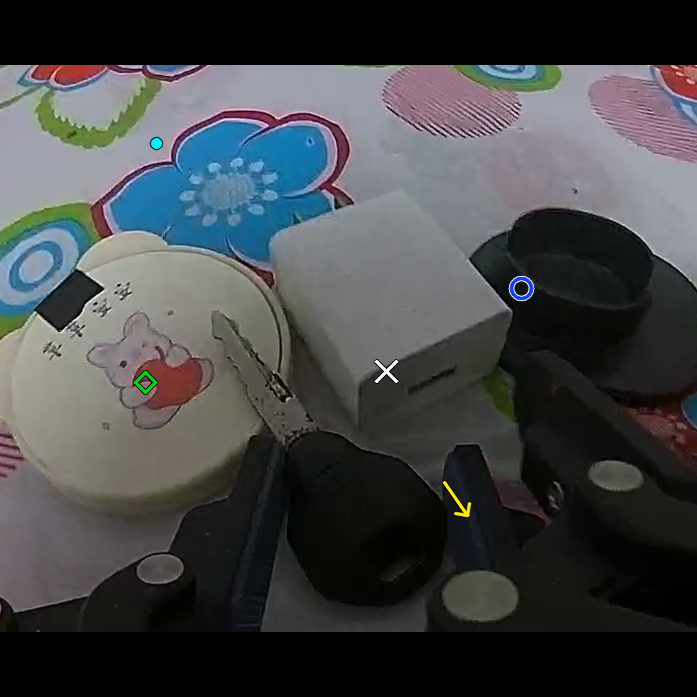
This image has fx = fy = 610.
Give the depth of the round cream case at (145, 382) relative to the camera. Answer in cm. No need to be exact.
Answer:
14
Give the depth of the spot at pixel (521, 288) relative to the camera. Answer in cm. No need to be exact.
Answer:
14
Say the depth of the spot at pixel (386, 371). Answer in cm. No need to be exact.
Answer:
12
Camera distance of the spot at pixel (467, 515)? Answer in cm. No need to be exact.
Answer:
9
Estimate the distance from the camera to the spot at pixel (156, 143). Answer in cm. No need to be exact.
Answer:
20
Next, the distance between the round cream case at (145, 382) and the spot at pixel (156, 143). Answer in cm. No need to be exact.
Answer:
11
